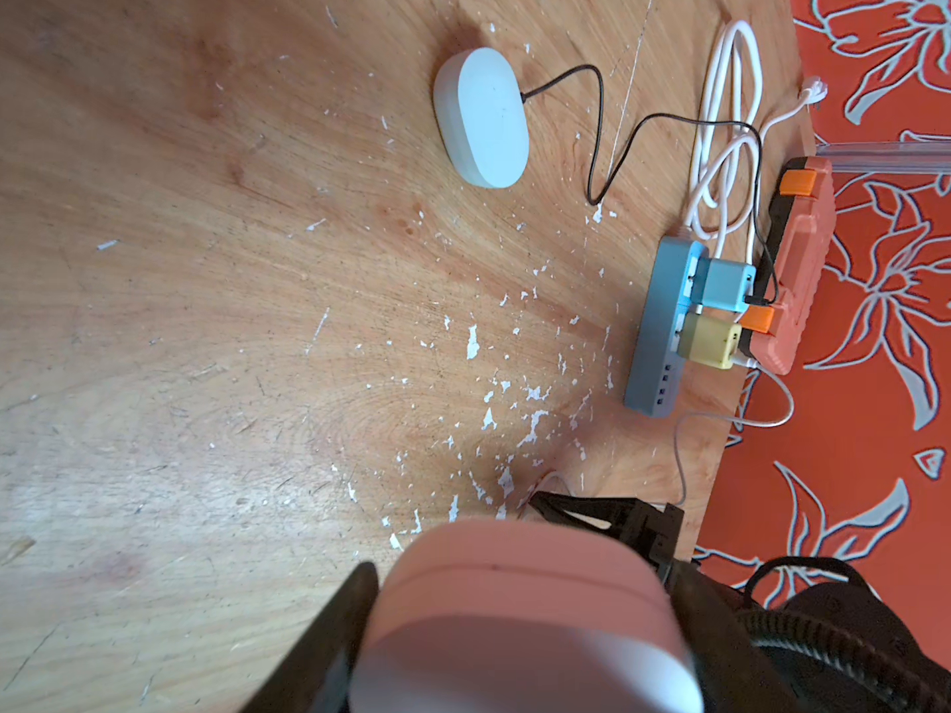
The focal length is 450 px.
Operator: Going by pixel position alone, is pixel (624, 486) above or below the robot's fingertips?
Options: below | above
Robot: above
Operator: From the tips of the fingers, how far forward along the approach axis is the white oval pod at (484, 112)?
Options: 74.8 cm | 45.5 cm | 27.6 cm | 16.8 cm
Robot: 16.8 cm
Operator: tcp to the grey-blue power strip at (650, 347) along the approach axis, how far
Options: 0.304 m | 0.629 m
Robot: 0.304 m
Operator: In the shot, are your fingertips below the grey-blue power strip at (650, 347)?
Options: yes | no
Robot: yes
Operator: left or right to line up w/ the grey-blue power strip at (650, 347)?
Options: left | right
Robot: right
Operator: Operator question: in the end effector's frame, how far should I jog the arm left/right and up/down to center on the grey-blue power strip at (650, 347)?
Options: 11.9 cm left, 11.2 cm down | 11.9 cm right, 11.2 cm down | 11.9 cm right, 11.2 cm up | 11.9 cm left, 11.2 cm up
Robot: 11.9 cm right, 11.2 cm down
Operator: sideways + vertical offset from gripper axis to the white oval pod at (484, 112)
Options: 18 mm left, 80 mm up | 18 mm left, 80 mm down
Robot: 18 mm left, 80 mm up
